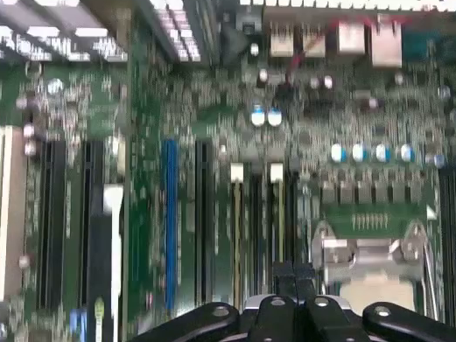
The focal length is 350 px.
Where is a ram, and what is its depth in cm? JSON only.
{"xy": [8, 158], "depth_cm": 17.7}
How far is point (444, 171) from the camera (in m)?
0.208
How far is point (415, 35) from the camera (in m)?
0.199
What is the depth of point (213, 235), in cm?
19.4
